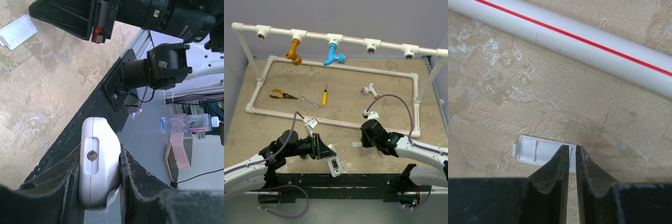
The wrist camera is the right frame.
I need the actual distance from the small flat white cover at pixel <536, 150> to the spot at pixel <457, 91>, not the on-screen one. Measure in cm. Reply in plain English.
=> The Euclidean distance from the small flat white cover at pixel <536, 150> to the spot at pixel <457, 91> measures 9.0cm.
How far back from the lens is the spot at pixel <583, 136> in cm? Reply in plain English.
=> The spot at pixel <583, 136> has a depth from the camera of 16.5cm.
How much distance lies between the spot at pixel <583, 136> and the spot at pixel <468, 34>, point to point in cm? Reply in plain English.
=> The direct distance between the spot at pixel <583, 136> and the spot at pixel <468, 34> works out to 13.1cm.
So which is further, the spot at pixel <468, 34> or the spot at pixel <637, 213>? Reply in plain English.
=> Looking at the spot at pixel <468, 34> and the spot at pixel <637, 213>, the one further back is the spot at pixel <468, 34>.
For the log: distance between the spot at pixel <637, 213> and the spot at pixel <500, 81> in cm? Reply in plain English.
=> Straight-line distance, the spot at pixel <637, 213> to the spot at pixel <500, 81>: 16.6cm.
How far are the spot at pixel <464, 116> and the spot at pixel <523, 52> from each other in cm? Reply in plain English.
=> The 3D distance between the spot at pixel <464, 116> and the spot at pixel <523, 52> comes to 8.1cm.
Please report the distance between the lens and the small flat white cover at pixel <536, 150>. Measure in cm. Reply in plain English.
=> From where the picture was taken, the small flat white cover at pixel <536, 150> is about 17.5cm away.
